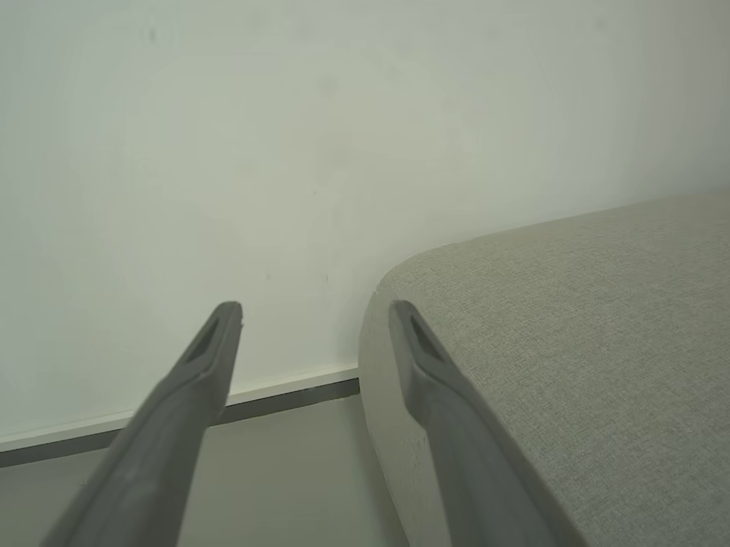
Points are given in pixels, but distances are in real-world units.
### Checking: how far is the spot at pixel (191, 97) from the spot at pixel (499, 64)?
Approximately 37.2cm

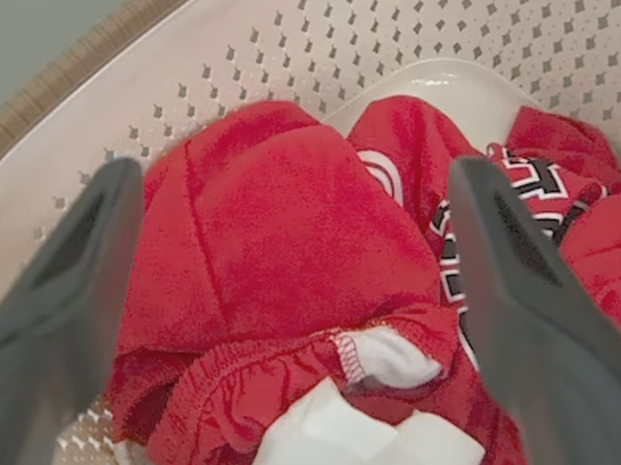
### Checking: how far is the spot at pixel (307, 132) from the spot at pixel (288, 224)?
Approximately 4.4cm

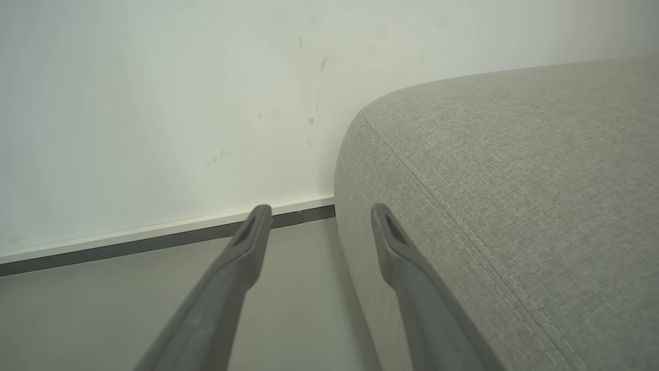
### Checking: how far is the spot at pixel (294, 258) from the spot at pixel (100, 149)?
Approximately 39.4cm

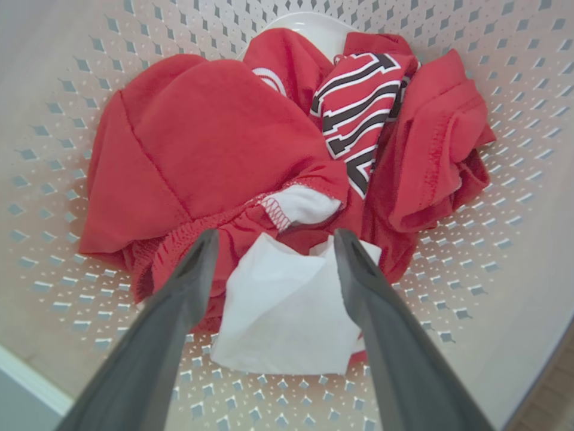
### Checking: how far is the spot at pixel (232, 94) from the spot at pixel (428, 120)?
Approximately 10.2cm

